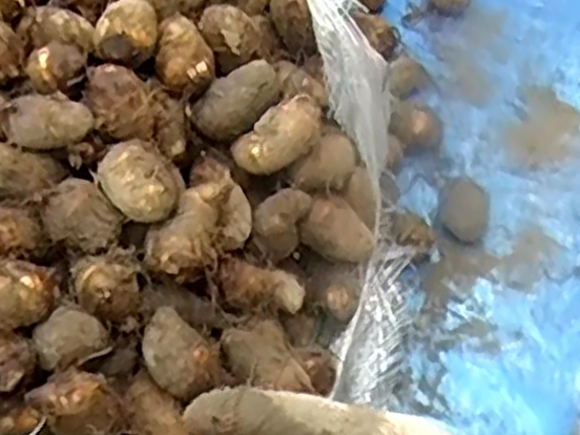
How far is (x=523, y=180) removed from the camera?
675mm

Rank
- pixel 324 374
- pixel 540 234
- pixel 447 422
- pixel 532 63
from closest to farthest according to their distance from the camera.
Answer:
1. pixel 324 374
2. pixel 447 422
3. pixel 540 234
4. pixel 532 63

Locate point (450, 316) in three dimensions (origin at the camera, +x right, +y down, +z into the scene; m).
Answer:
(0.126, 0.078, 0.614)

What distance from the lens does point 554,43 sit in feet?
2.472

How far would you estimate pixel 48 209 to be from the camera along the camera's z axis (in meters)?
0.426

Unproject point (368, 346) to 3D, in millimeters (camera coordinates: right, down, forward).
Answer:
(50, 83, 503)

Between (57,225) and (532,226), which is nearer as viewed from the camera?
(57,225)

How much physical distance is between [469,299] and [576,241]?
102 millimetres

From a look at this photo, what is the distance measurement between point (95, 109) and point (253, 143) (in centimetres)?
9.5

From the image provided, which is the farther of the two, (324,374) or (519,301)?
(519,301)

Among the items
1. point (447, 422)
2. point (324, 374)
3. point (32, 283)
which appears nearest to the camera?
point (32, 283)

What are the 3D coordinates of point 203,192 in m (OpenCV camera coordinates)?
(-0.049, -0.014, 0.441)

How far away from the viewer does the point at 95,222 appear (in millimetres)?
423

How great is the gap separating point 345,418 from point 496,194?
0.393 meters

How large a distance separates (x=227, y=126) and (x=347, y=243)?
0.346ft

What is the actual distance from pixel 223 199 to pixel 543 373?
0.961ft

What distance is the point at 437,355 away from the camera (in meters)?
0.596

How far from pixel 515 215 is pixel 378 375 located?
23.2cm

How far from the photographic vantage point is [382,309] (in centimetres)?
50.8

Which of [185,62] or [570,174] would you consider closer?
[185,62]

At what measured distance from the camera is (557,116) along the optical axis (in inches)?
27.87

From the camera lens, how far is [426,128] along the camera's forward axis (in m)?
0.678

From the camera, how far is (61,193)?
0.426 m
